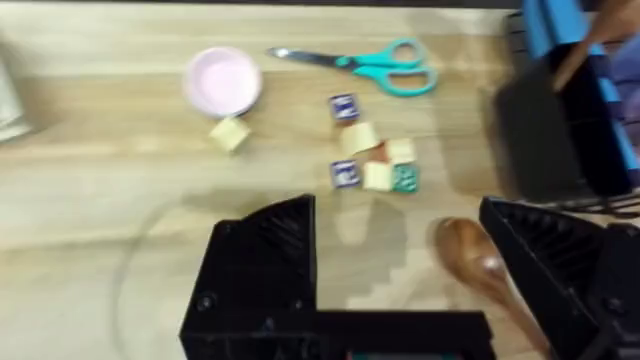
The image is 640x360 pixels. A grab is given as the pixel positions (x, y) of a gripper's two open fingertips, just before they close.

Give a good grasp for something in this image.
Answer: [[214, 124], [248, 155]]

